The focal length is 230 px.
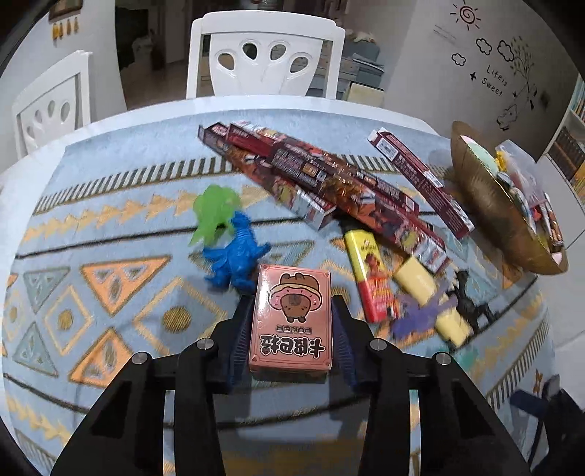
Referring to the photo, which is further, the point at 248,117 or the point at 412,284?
the point at 248,117

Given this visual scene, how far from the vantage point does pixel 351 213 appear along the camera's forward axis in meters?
0.155

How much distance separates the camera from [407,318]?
0.415 feet

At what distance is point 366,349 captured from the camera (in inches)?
2.96

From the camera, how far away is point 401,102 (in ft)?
4.792

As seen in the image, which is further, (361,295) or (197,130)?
(197,130)

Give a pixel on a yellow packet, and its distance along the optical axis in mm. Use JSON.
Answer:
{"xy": [369, 267], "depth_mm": 143}

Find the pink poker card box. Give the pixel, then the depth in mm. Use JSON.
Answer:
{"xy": [293, 315], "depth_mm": 104}

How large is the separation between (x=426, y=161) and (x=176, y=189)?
1.036ft

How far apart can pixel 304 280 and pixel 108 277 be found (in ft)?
0.449

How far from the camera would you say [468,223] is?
7.03 inches

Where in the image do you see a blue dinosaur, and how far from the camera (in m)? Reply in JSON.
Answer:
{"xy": [236, 255], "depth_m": 0.126}

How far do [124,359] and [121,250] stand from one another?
79 mm

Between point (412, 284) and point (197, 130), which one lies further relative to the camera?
point (197, 130)

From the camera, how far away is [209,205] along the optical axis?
0.144m

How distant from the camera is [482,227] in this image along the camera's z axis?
203 mm

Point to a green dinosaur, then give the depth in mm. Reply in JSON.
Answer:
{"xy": [216, 214], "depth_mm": 142}

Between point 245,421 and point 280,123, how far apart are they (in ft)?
0.941

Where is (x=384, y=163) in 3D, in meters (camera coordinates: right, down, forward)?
(0.111, -0.095, 0.236)

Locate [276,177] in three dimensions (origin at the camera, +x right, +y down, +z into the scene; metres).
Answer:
(-0.011, -0.051, 0.166)

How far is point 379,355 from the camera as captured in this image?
69 mm
